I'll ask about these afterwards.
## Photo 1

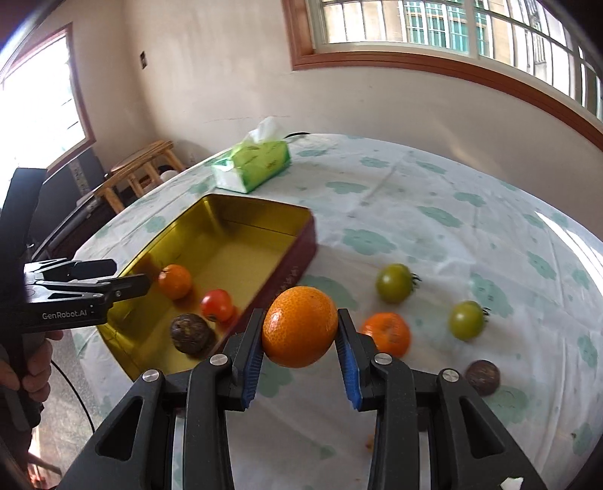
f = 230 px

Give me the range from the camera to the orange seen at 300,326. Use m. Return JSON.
{"estimate_m": 0.093}
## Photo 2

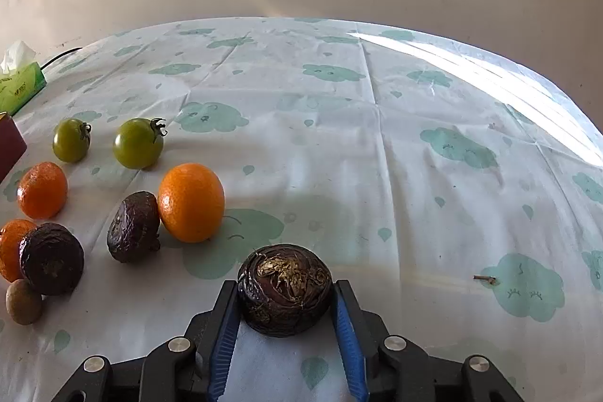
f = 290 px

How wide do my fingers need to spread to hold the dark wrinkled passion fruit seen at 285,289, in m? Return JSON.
{"estimate_m": 0.036}
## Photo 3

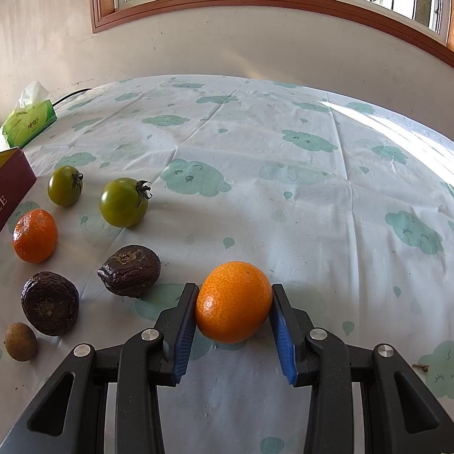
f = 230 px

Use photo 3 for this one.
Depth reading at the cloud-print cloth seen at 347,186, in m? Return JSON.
{"estimate_m": 0.193}
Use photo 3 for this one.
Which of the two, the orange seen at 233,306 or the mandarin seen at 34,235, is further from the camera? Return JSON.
{"estimate": "mandarin"}
